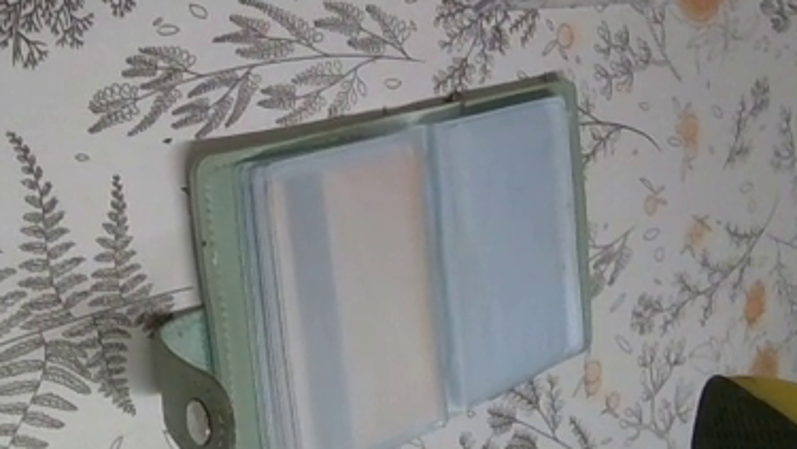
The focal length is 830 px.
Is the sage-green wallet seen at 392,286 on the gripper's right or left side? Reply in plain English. To line up with the sage-green wallet seen at 392,286, the gripper must shift right.
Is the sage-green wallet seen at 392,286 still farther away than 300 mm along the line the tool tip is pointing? No.
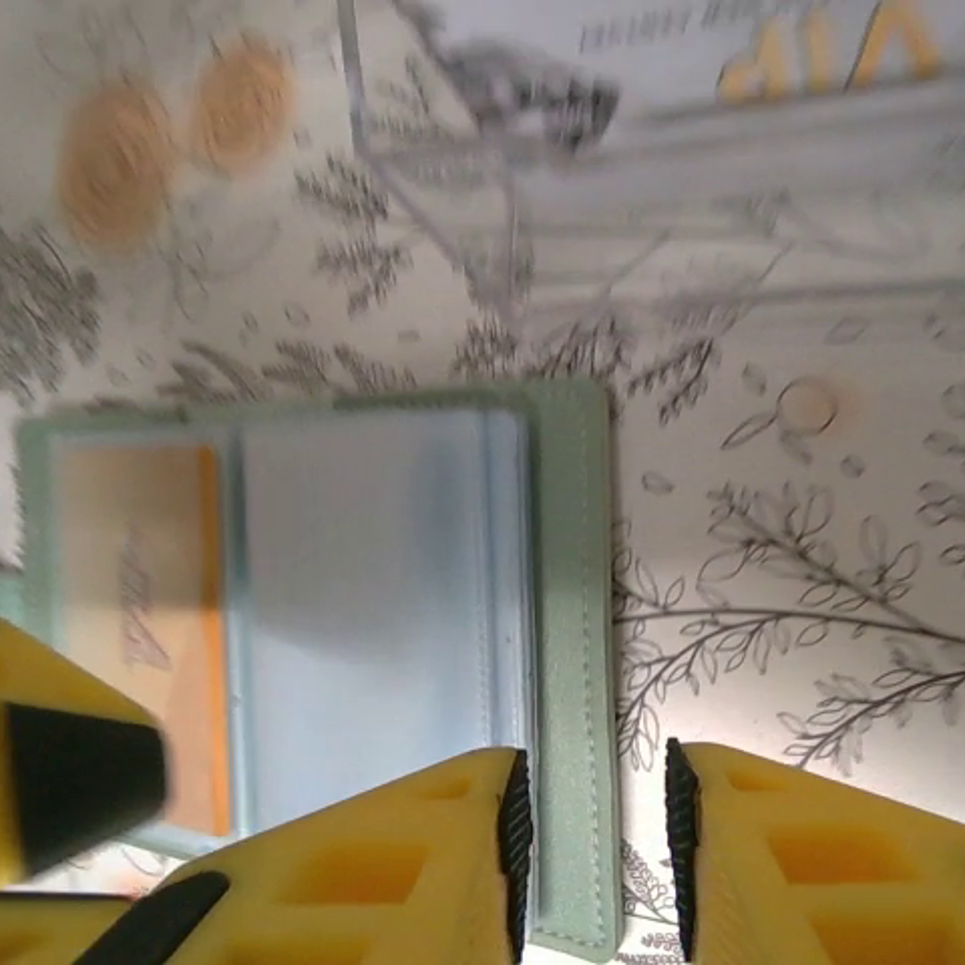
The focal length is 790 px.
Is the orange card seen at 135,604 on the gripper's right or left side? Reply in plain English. To line up with the orange card seen at 135,604, the gripper must shift left.
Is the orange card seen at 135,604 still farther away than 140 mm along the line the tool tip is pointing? No.
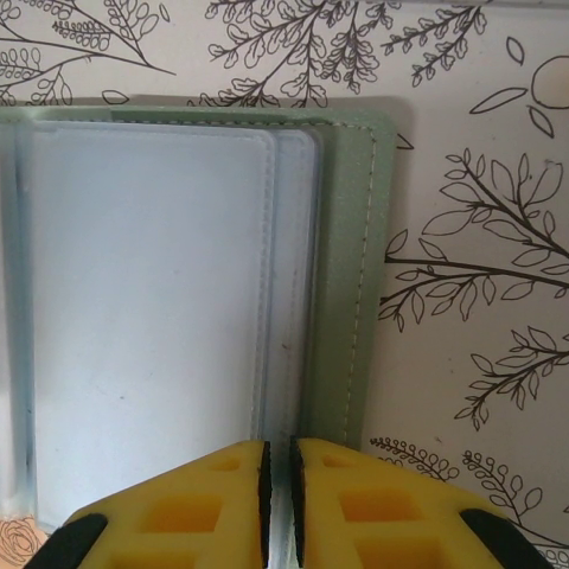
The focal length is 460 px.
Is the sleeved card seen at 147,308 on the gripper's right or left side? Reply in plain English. To line up with the sleeved card seen at 147,308, the gripper must shift left.
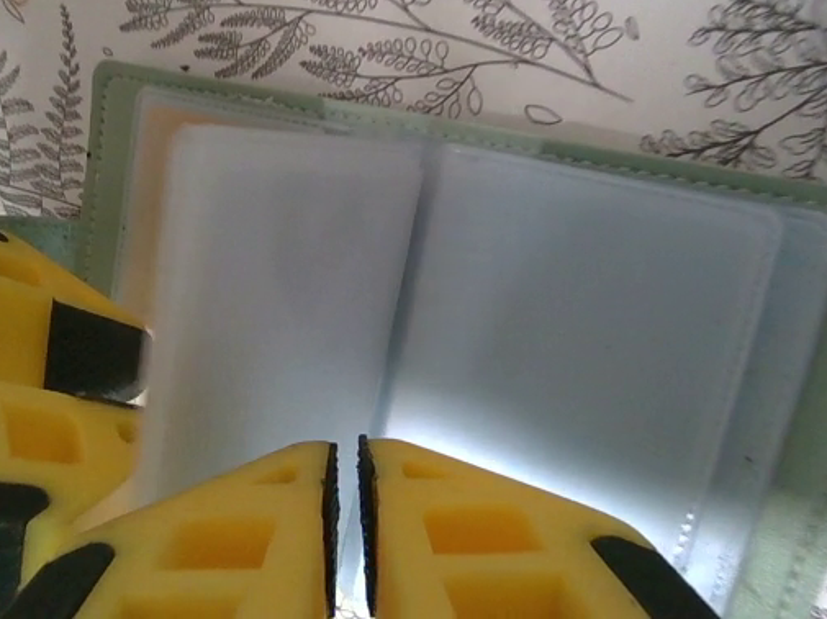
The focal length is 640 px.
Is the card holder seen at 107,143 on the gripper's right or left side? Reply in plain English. To line up with the card holder seen at 107,143, the gripper must shift left.
